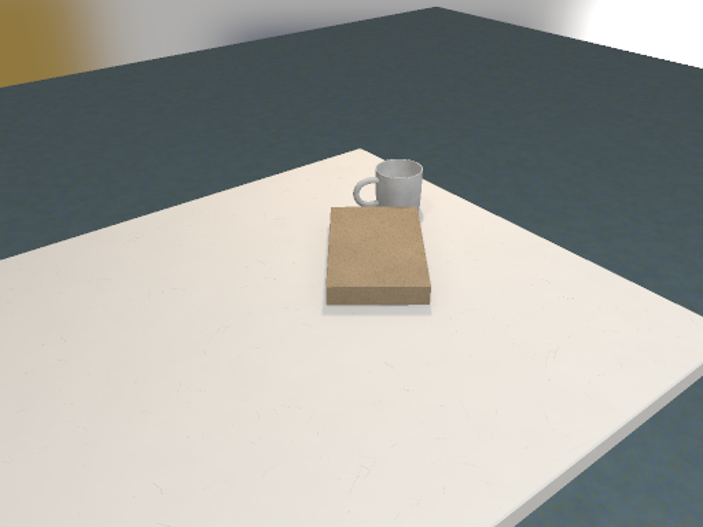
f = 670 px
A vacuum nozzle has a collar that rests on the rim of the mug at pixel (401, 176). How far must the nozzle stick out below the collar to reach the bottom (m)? 0.066
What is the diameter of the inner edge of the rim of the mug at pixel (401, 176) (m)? 0.072
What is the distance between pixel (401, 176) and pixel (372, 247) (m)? 0.217
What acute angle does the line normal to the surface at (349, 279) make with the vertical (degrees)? 1
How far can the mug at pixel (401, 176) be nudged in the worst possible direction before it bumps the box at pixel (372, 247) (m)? 0.012
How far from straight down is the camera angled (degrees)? 58
